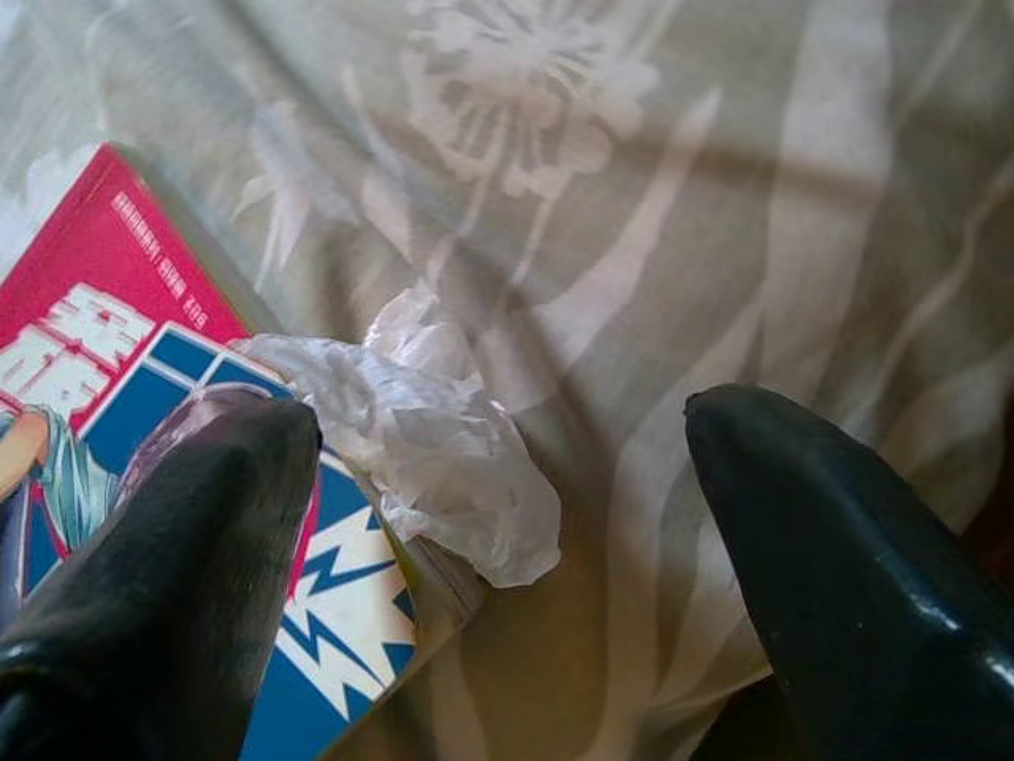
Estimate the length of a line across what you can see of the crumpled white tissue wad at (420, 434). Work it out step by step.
Physical span ≈ 3.2 cm
Endpoints: (366, 481), (483, 381)
Span in pixels = √((483 − 366)² + (481 − 381)²) = 154 px
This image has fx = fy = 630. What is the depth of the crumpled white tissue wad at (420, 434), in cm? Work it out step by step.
Depth = focal length × physical span / span in pixels = 630 × 3.2 / 154 = 13.1 cm
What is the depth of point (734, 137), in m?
0.129
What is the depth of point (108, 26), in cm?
17.4
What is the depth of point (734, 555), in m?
0.088
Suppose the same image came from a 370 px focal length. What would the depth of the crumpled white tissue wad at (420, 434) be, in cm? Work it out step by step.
Depth = focal length × physical span / span in pixels = 370 × 3.2 / 154 = 7.7 cm
